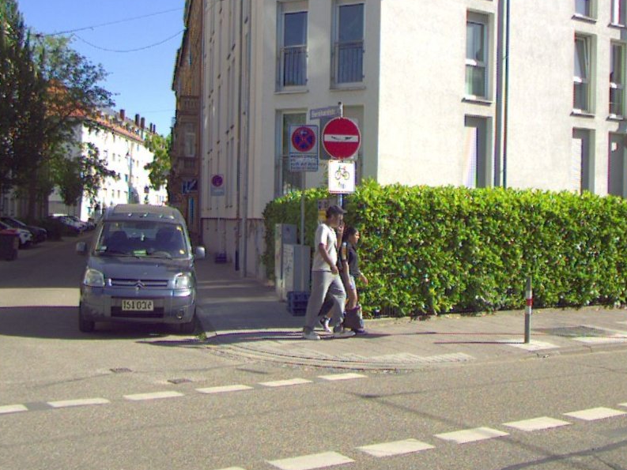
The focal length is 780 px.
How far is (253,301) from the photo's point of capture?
13.8 m

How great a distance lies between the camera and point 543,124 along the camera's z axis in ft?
73.3

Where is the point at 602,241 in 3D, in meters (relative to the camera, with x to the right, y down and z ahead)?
(5.27, 0.10, 14.56)

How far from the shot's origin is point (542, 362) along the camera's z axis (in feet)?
28.7

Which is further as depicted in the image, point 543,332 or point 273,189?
point 273,189

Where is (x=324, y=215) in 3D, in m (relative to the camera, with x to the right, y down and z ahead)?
(0.14, -0.27, 10.93)

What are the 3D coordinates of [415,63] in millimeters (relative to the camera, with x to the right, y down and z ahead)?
(2550, -4140, 19621)

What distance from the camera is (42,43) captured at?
48.4 m

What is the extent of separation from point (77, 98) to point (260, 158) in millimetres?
34861

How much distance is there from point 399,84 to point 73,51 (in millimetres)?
36858

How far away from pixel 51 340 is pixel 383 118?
1144 centimetres

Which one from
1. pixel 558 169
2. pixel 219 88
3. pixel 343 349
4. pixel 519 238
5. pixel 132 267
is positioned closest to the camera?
pixel 343 349

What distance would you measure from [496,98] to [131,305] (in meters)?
13.9

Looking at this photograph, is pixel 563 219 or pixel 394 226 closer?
pixel 394 226

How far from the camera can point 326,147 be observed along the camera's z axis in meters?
11.3

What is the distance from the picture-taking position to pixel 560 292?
45.8 ft

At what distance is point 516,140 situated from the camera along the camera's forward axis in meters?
21.7

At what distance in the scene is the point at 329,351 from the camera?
9.32 m

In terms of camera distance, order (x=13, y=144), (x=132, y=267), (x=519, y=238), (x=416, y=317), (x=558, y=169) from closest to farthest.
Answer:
(x=132, y=267) < (x=416, y=317) < (x=519, y=238) < (x=558, y=169) < (x=13, y=144)

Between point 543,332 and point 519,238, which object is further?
point 519,238

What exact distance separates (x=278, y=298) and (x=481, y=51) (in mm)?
10328

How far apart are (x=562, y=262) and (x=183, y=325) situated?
692cm

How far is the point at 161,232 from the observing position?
12.7 meters
